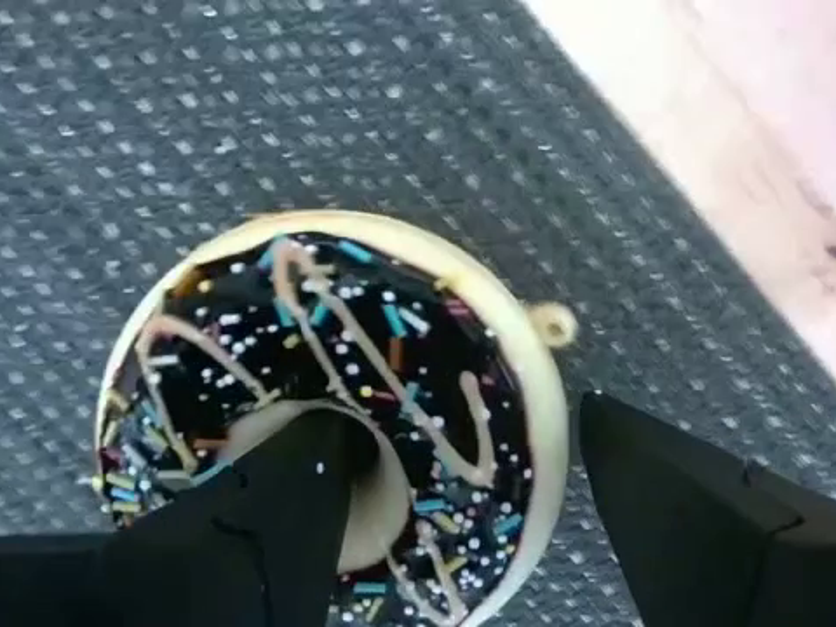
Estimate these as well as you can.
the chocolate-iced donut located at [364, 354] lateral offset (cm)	left 2
